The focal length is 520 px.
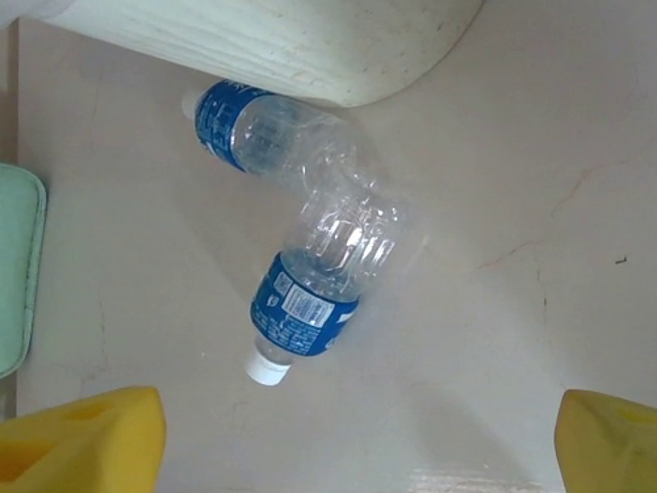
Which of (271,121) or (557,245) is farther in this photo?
(271,121)

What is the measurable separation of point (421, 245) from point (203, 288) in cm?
21.9

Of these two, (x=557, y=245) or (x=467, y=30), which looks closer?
(x=557, y=245)

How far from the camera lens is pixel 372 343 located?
1.190ft

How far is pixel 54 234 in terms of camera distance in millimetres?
635

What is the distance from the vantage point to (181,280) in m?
0.488

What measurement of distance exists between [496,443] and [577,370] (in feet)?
0.222

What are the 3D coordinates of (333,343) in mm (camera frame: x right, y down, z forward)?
(4, 71, 383)

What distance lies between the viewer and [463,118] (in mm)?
328

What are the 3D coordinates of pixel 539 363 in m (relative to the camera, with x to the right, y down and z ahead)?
(0.122, 0.068, 0.295)

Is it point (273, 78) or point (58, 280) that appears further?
point (58, 280)

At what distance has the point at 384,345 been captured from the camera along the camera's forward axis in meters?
0.357

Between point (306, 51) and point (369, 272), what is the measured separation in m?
0.155

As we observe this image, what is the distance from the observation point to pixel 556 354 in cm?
29.0

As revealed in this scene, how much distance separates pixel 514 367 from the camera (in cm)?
30.4

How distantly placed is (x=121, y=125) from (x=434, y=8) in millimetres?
392

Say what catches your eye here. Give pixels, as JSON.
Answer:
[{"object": "clear blue-labelled bottle", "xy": [330, 259]}]

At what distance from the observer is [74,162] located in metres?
0.616
